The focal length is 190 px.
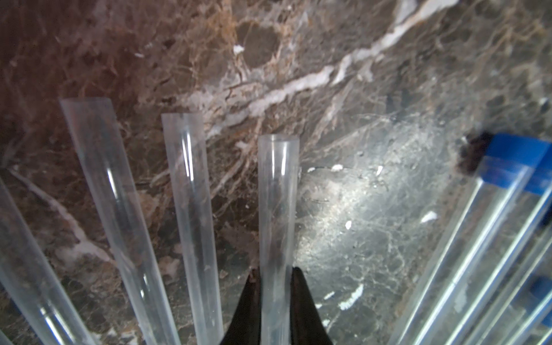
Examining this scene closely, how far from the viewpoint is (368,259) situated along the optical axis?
106 mm

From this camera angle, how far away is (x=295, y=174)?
0.09 meters

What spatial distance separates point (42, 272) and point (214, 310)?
9.2 centimetres

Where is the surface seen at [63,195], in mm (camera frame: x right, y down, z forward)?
(-102, 10, 91)

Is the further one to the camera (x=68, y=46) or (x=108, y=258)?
(x=108, y=258)

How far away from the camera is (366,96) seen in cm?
8.5

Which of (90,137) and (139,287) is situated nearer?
(90,137)

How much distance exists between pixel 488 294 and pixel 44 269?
0.792 ft

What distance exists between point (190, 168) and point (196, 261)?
0.154 feet

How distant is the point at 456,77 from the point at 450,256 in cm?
8.4

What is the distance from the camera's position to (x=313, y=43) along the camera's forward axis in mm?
78

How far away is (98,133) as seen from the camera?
0.08 m

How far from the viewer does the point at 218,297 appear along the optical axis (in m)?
0.11

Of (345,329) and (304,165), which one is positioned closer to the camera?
(304,165)

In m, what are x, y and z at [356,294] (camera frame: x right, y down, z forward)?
(0.045, 0.064, 0.112)

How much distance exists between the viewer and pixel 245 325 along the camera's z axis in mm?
63

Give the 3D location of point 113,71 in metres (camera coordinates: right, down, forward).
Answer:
(-0.068, -0.040, 0.078)

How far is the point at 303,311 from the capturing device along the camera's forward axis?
69mm

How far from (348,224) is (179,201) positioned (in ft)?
0.28

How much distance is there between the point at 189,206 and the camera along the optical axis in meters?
0.09
